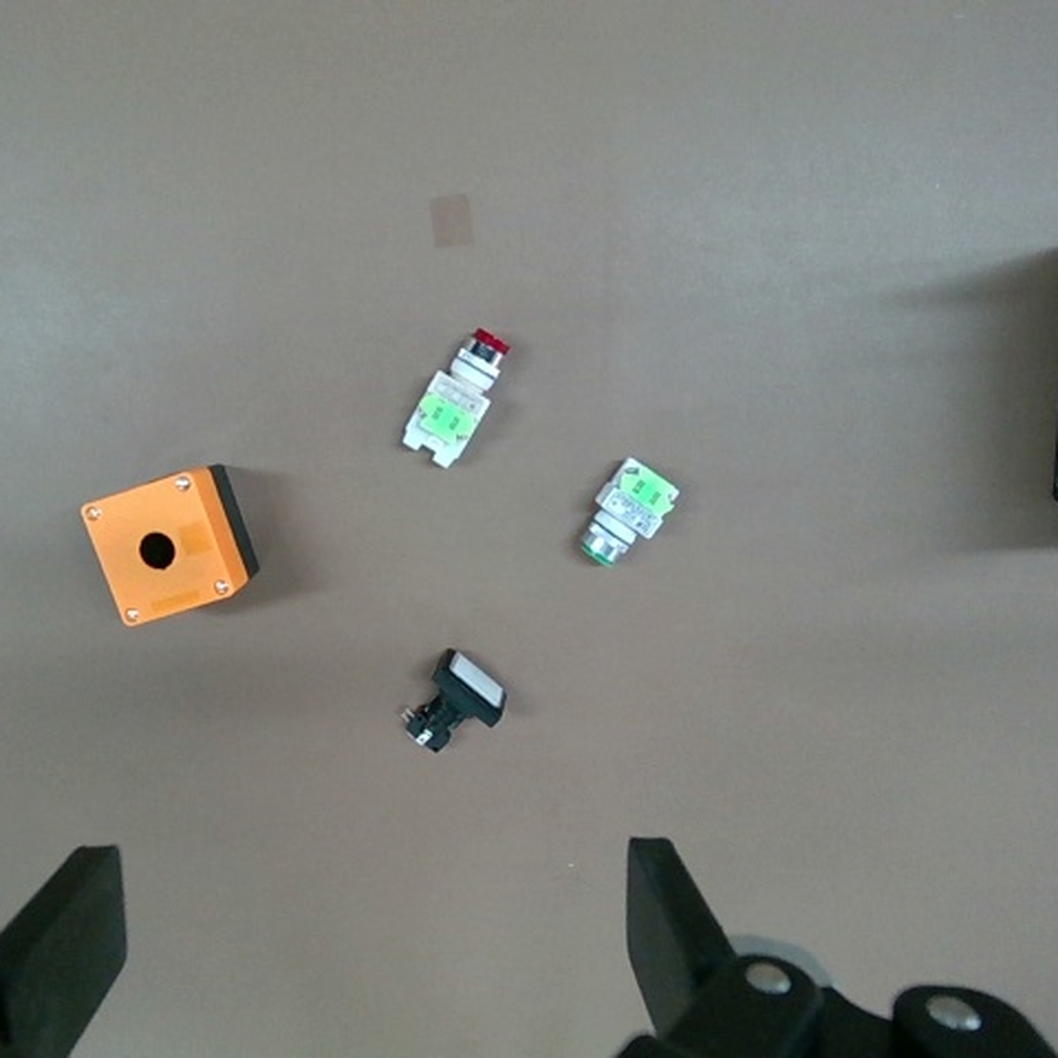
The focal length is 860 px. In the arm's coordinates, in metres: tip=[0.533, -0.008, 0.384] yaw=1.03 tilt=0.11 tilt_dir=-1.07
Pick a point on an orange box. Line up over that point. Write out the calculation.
Orange box: pixel (170, 538)
Where the gripper would land: (453, 522)
Offset right in the picture ~ -0.159 m
Offset up in the picture ~ 0.003 m
Picture right, in the arm's axes = (cos(yaw), sin(yaw)) = (cos(1.03), sin(1.03)) = (0.515, 0.857)
Picture up, in the arm's axes = (-sin(yaw), cos(yaw)) = (-0.857, 0.515)
Move = offset right * picture right + offset up * picture up = -0.159 * (0.515, 0.857) + 0.003 * (-0.857, 0.515) = (-0.084, -0.135) m
Target = tip + move = (0.533, -0.008) + (-0.084, -0.135) = (0.449, -0.143) m
Distance to move = sqrt((-0.084)**2 + (-0.135)**2) = 0.159 m
Lined up before moving (within 0.02 m)? 0.159 >= 0.02, so no
